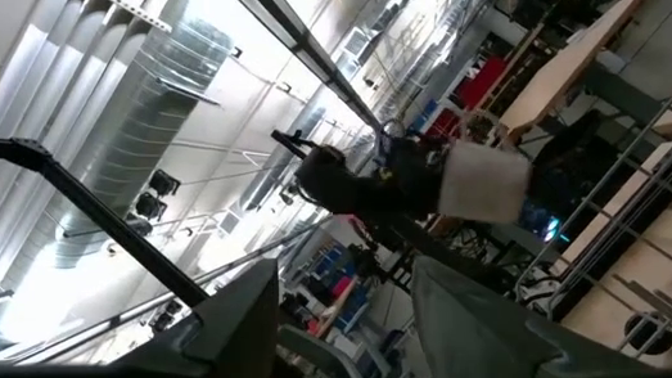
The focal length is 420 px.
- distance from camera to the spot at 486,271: 690 millimeters
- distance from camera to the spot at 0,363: 2774 millimeters
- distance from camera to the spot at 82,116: 2307 millimeters
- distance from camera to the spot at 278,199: 5570 millimeters
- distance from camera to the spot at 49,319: 3178 millimeters
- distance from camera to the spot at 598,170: 2449 millimeters
